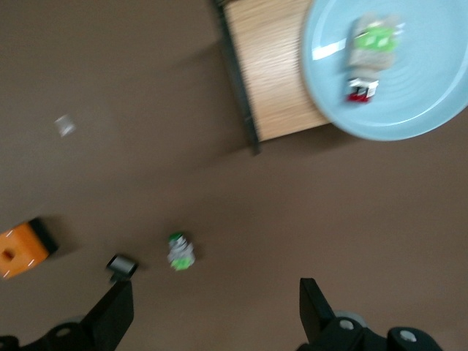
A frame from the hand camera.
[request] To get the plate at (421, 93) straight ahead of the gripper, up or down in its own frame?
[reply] up
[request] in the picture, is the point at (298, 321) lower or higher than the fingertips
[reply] lower
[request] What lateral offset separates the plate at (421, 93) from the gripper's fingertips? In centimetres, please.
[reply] 20.9 centimetres right
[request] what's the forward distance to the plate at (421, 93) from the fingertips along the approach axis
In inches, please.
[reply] 5.9 inches
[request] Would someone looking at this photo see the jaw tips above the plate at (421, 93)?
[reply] no
